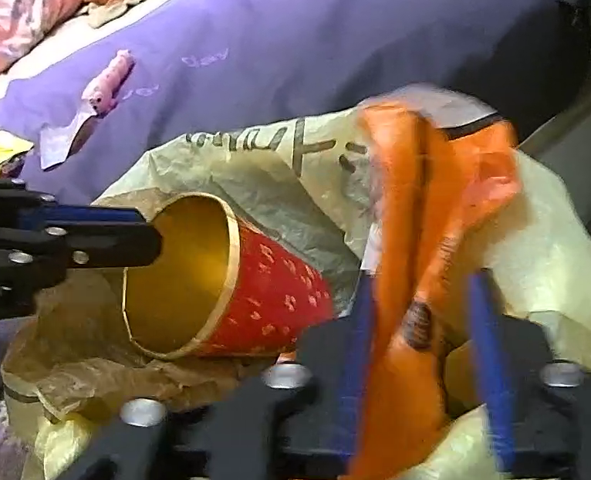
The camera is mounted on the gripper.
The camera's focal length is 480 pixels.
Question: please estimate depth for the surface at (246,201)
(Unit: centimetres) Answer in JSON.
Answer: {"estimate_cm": 25.5}

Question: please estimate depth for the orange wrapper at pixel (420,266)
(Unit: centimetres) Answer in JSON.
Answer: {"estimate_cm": 12.0}

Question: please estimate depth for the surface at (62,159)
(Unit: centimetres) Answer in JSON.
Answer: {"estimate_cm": 42.1}

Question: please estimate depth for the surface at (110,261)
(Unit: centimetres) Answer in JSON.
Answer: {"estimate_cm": 17.8}

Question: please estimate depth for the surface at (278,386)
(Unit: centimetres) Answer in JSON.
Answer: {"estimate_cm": 8.1}

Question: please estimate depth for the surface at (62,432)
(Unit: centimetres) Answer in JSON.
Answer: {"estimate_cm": 13.9}

